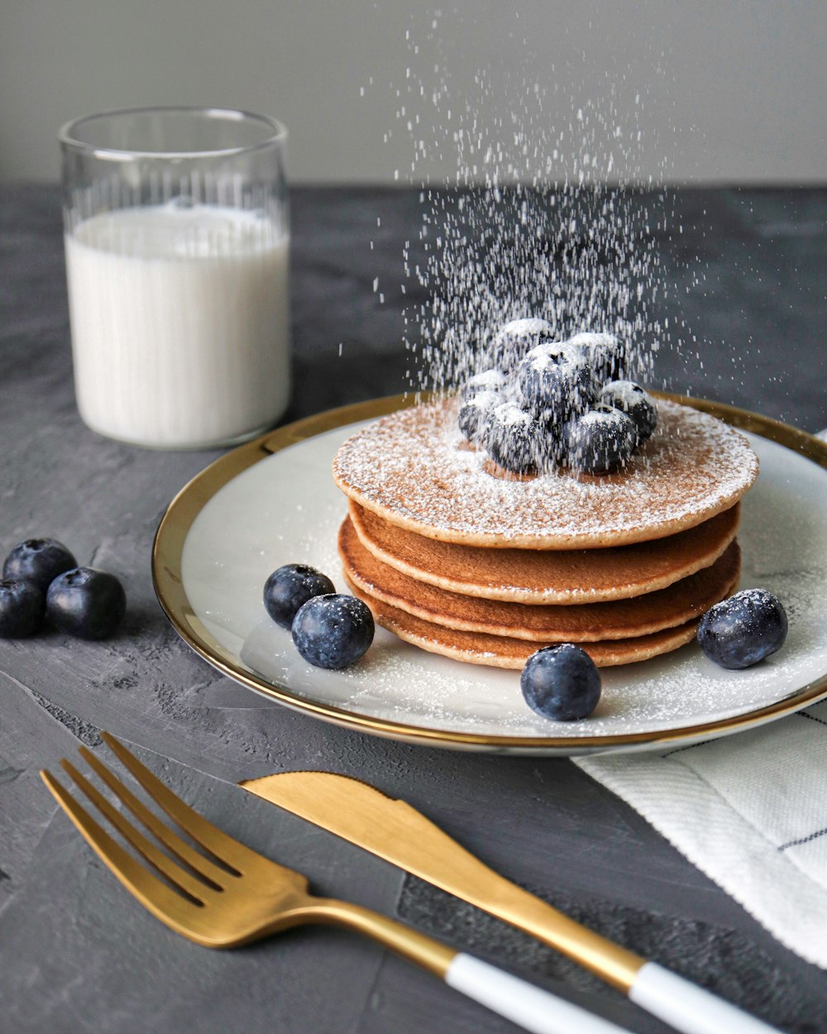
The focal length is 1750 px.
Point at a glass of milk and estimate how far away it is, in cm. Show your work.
Location: (178, 272)
Opposite edges: (169, 107), (187, 446)
Size in the image = sqrt((187 - 169)^2 + (446 - 107)^2) = 339 px
Actual size: about 9.5 cm
Distance = focal length * actual size / size in the image = 1750 * 9.5 / 339 = 49.0 cm
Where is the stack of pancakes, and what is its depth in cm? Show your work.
Location: (542, 538)
Opposite edges: (340, 538), (737, 545)
Size in the image = sqrt((737 - 340)^2 + (545 - 538)^2) = 397 px
Actual size: about 8.7 cm
Distance = focal length * actual size / size in the image = 1750 * 8.7 / 397 = 38.4 cm
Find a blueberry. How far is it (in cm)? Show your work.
Location: (743, 629)
Opposite edges: (702, 649), (782, 608)
Size in the image = sqrt((782 - 702)^2 + (649 - 608)^2) = 90 px
Actual size: about 1.9 cm
Distance = focal length * actual size / size in the image = 1750 * 1.9 / 90 = 36.9 cm
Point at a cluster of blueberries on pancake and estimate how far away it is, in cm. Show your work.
Location: (555, 401)
Opposite edges: (462, 391), (657, 414)
Size in the image = sqrt((657 - 462)^2 + (414 - 391)^2) = 196 px
Actual size: about 4.5 cm
Distance = focal length * actual size / size in the image = 1750 * 4.5 / 196 = 40.2 cm
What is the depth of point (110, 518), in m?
0.460
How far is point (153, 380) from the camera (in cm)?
49.3
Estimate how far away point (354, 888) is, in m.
0.324
